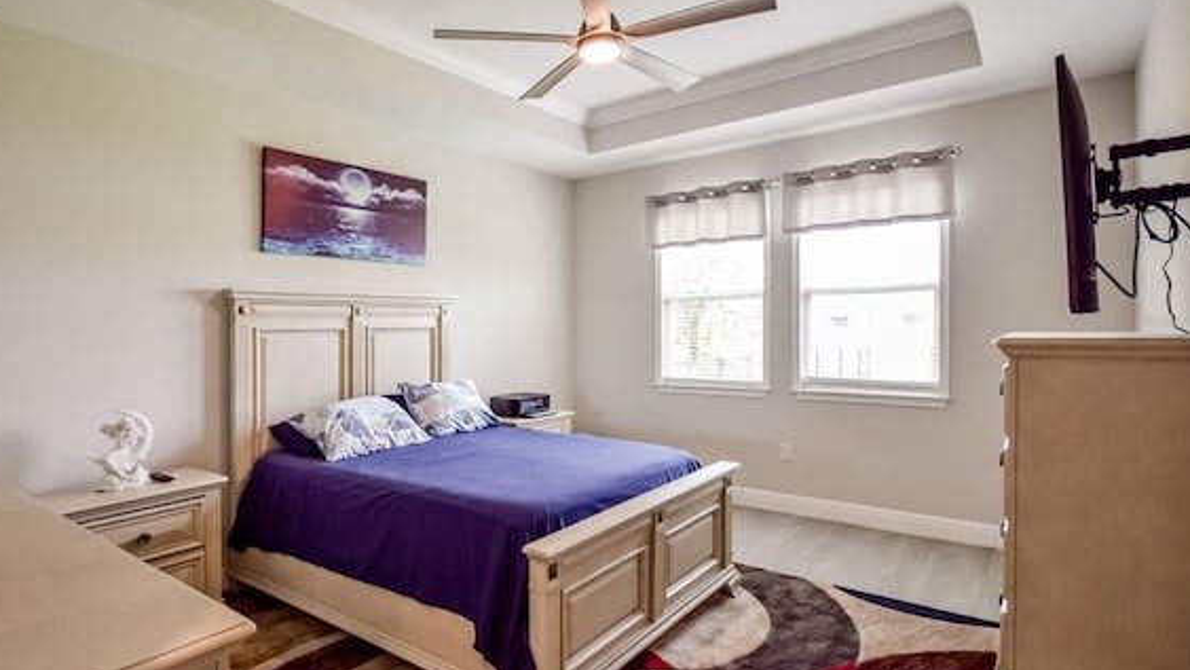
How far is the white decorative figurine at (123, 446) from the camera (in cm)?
262.7
